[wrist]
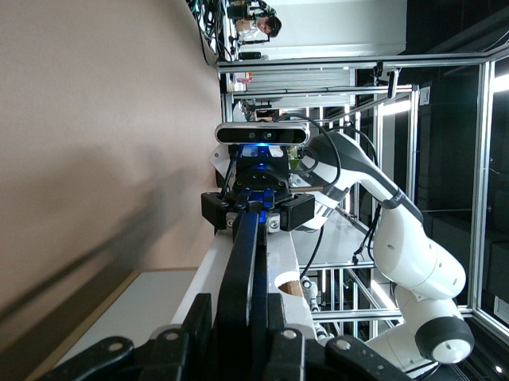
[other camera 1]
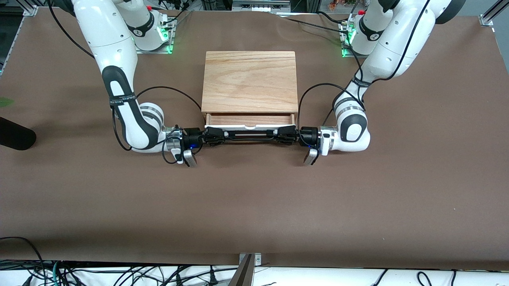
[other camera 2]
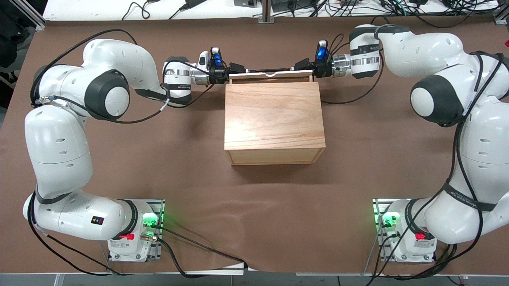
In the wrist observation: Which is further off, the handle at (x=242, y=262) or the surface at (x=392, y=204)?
the surface at (x=392, y=204)
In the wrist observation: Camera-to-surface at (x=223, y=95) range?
around 1.732 m
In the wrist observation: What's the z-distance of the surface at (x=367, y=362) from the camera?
around 0.098 m
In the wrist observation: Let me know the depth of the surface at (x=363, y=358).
around 0.100 m
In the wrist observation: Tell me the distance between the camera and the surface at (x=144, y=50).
around 0.472 m
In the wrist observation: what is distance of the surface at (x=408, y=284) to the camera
around 0.590 m
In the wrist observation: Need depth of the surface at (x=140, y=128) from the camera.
around 0.442 m
